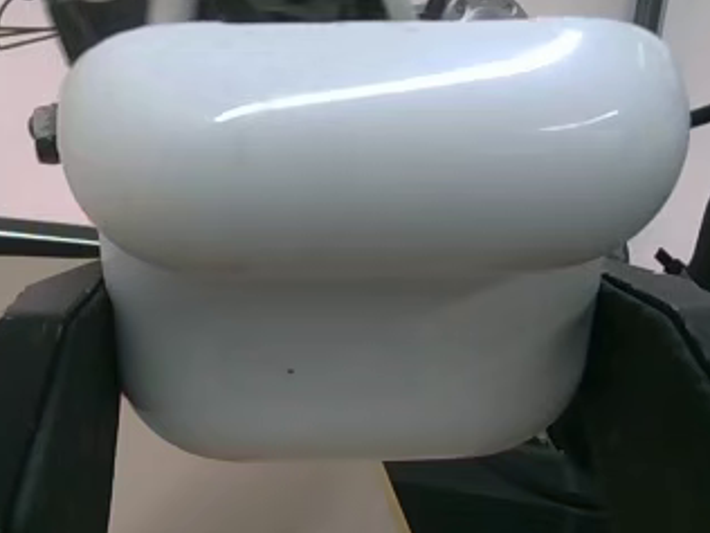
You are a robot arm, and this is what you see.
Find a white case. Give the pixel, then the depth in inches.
x=360, y=228, 3.0 inches

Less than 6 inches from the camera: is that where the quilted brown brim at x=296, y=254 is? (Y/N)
Not in this picture

